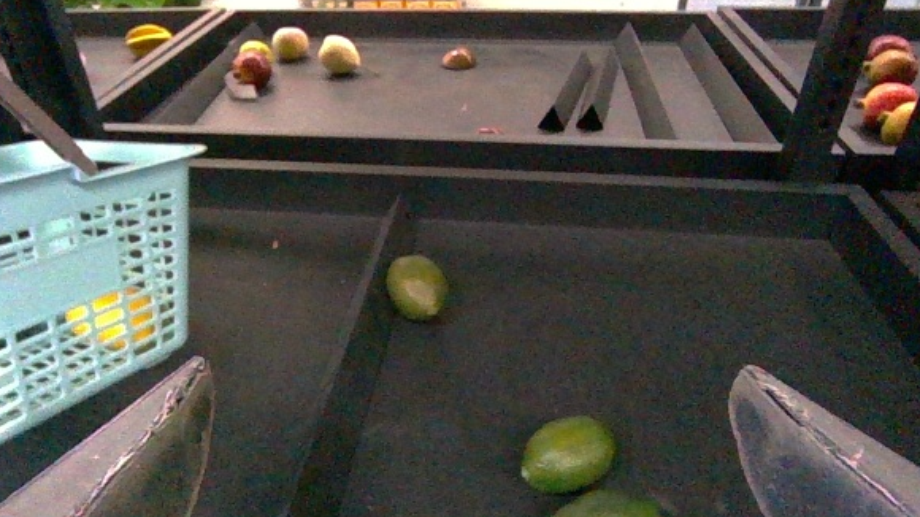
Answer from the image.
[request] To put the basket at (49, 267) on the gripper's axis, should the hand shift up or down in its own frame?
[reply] Down.
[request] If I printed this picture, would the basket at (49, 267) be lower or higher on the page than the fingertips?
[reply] Higher.
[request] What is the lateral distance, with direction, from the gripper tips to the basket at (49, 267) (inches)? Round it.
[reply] Left: 11 inches.
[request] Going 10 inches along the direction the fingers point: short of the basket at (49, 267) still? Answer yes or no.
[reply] Yes.
